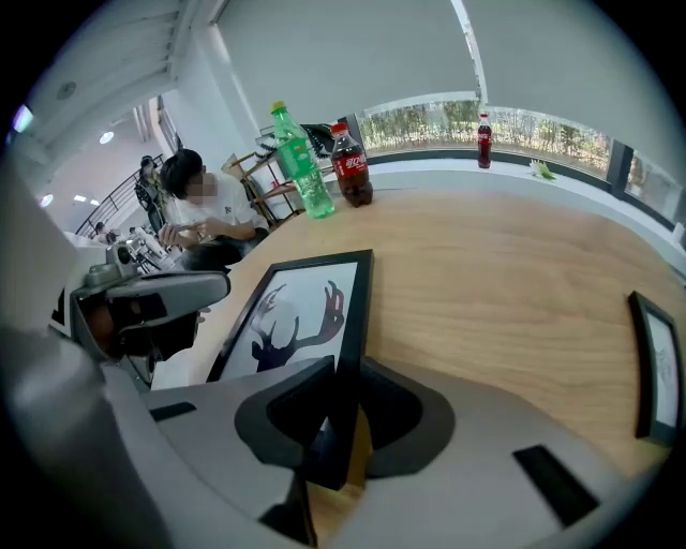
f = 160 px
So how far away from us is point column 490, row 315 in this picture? 10 cm from the camera.
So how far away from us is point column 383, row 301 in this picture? 15 cm from the camera.
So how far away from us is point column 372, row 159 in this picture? 108 cm from the camera.
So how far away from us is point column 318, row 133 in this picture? 74 cm from the camera.
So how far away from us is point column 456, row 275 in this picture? 14 cm from the camera.
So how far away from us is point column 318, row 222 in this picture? 33 cm from the camera.
